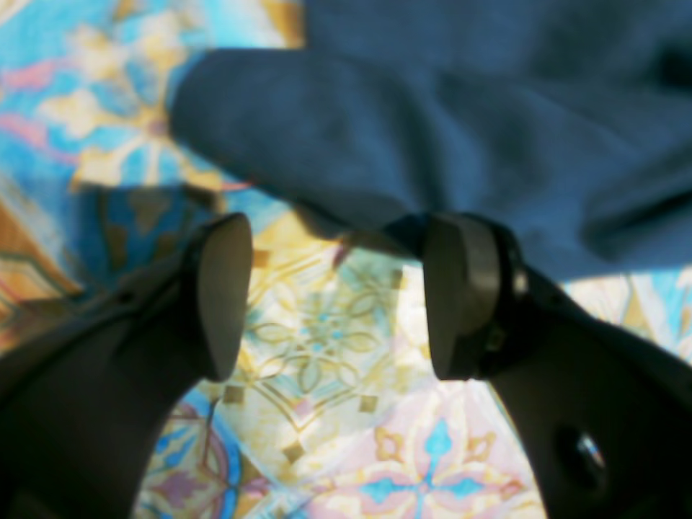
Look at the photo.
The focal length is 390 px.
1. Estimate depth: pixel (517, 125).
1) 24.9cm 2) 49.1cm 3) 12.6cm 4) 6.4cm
3
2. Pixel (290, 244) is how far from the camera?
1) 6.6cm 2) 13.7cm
2
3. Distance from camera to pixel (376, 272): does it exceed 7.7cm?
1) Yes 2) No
1
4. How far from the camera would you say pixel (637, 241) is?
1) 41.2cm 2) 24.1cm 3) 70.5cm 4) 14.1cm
4
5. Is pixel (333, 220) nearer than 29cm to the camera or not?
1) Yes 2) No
1
